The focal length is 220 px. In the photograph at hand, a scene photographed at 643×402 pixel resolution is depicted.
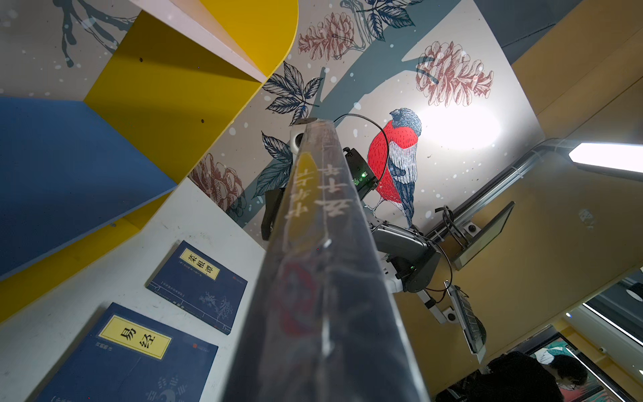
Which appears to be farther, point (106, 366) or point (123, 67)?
point (123, 67)

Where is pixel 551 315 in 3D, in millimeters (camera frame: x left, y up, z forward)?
(-1011, -486, 988)

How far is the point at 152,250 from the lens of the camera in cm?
47.9

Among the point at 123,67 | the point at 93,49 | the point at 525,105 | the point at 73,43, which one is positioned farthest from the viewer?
the point at 525,105

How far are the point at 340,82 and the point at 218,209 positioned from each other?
0.543 m

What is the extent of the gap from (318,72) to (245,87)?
36.0 cm

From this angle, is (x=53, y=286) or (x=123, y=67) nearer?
(x=53, y=286)

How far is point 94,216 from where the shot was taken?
0.949 feet

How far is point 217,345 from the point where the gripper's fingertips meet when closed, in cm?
47.2

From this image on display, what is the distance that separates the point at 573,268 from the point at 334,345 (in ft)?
4.506

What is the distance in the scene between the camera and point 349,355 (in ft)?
0.169

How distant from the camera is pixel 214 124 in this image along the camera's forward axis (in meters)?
0.413

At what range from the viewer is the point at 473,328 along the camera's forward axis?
0.649m

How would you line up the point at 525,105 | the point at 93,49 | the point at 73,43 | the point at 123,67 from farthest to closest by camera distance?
1. the point at 525,105
2. the point at 93,49
3. the point at 73,43
4. the point at 123,67

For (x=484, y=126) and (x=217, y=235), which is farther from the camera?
(x=484, y=126)

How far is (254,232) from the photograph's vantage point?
2.817ft

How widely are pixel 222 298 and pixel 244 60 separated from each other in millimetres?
467

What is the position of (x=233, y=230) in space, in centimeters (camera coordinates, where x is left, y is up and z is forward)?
(28.2, -10.3, 73.3)

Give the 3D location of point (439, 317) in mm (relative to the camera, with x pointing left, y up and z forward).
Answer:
(-429, -410, 816)

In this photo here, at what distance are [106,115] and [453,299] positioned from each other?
89.7cm

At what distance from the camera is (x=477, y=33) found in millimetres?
635

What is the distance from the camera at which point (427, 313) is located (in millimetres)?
1002

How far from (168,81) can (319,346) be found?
482 millimetres

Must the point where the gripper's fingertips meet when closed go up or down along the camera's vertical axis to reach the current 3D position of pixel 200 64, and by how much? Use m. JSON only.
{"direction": "up", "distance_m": 0.261}

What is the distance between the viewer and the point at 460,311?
2.062 feet

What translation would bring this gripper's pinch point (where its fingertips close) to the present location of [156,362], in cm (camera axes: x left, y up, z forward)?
(25.1, -18.9, 25.5)

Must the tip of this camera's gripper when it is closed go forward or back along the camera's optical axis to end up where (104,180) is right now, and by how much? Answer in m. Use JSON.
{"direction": "forward", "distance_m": 0.238}
